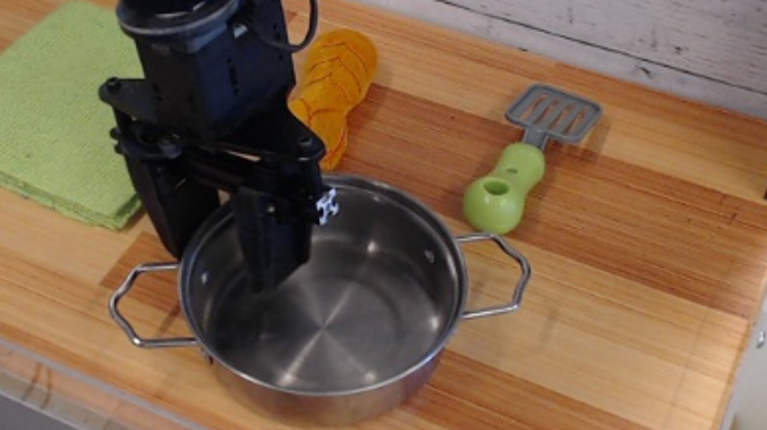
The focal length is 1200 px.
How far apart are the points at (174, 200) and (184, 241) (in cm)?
1.9
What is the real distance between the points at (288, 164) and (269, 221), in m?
0.021
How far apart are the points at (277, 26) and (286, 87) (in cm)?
2.3
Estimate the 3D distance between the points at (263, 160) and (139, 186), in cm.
6.2
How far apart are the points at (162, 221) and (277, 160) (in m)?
0.067
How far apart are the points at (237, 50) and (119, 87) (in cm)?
6.4
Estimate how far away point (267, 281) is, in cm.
42.7
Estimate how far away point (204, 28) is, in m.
0.381
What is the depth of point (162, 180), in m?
0.441
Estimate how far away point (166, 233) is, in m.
0.455
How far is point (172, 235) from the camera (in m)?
0.453
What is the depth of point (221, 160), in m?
0.426
